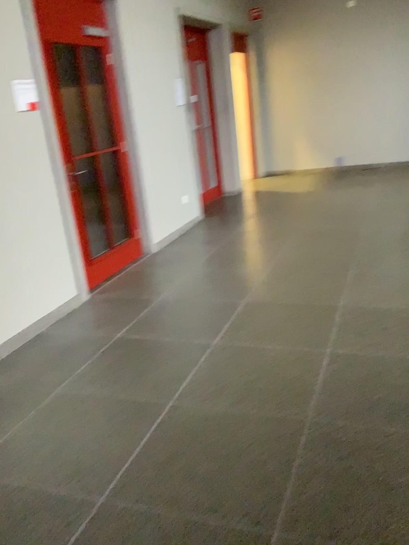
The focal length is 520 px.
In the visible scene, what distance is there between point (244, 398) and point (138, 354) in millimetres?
863

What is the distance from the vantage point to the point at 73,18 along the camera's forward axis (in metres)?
4.30

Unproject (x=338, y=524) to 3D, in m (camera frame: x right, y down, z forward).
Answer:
(0.46, 0.87, 1.84)

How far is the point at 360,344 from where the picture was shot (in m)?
3.07

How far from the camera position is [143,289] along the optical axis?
4395 millimetres

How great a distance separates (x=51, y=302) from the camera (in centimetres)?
397

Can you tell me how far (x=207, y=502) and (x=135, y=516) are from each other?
270mm

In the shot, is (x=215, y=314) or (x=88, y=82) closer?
(x=215, y=314)

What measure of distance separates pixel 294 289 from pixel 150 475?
2169 millimetres

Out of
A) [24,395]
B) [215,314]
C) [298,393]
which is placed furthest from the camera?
[215,314]

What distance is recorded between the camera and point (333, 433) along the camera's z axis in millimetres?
2316

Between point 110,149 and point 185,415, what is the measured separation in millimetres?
3095

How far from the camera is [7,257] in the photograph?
11.5 ft

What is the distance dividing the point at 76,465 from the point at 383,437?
4.31 feet

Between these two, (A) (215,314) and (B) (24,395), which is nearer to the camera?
(B) (24,395)

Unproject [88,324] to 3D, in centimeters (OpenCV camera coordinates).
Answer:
(-83, 37, 379)

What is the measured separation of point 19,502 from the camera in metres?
2.10

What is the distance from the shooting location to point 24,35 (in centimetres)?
359

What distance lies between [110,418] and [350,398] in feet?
3.84

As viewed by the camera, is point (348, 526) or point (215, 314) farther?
point (215, 314)

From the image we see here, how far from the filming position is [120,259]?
492 cm

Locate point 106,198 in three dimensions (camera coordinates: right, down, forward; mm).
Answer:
(-912, -687, 4838)

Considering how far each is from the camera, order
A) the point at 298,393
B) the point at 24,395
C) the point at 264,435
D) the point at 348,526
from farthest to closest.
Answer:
the point at 24,395 > the point at 298,393 > the point at 264,435 > the point at 348,526
